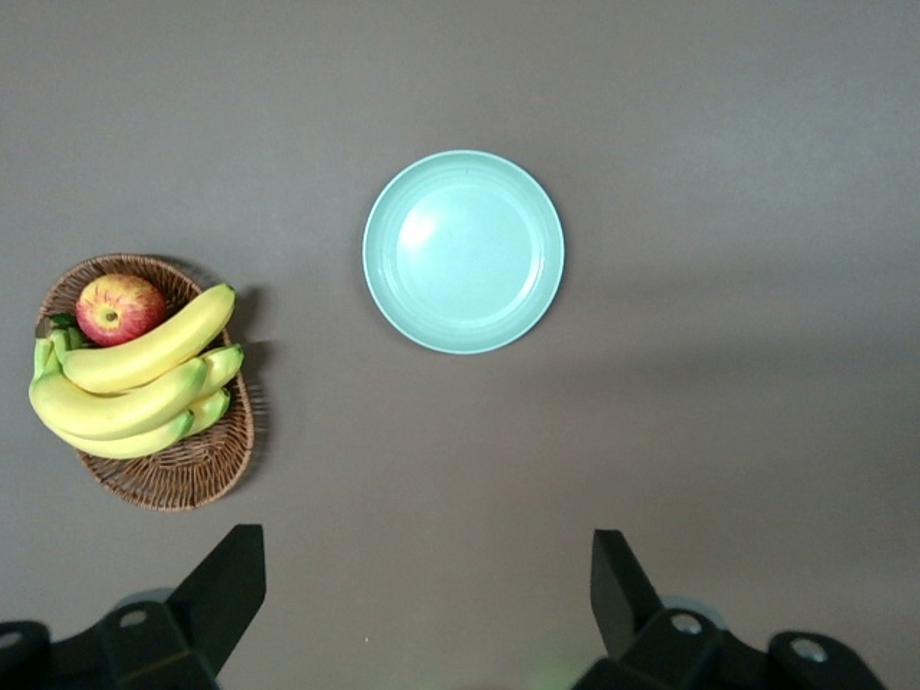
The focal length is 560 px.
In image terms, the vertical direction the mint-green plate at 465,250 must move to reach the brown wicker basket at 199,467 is down.
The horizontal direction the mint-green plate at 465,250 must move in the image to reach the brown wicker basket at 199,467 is left.
